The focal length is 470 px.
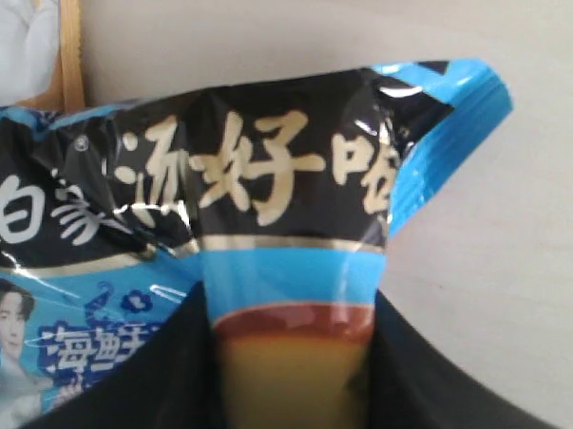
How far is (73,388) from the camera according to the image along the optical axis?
124 mm

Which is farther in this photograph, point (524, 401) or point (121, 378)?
point (524, 401)

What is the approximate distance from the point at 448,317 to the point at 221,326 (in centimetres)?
6.7

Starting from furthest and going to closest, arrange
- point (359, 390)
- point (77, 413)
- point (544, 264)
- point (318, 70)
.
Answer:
point (318, 70) → point (544, 264) → point (359, 390) → point (77, 413)

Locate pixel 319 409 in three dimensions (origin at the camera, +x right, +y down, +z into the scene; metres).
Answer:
(0.006, 0.034, 0.084)

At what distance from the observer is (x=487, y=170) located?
11.5 cm

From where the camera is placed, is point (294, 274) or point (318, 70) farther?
point (318, 70)

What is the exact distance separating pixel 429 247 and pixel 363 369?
0.047 m

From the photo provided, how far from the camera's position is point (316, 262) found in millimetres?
78

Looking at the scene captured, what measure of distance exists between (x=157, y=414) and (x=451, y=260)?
0.273ft

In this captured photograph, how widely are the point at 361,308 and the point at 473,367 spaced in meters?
0.058

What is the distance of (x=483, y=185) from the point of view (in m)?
0.116

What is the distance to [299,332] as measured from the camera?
0.081 metres

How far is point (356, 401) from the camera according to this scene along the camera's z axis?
3.44 inches

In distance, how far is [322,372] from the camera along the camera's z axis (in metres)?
0.082

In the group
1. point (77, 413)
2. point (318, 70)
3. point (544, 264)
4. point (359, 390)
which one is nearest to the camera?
point (77, 413)

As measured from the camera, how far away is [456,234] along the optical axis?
12.0 cm

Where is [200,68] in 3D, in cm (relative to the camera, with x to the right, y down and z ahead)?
(-2.8, -4.8, 15.3)

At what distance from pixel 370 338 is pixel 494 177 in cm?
5.3

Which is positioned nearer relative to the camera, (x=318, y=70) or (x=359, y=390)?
(x=359, y=390)

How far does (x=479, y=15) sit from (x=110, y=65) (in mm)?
127

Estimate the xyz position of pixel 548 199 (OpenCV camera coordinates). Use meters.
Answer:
(0.061, -0.003, 0.109)

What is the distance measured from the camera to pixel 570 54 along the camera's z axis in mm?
103
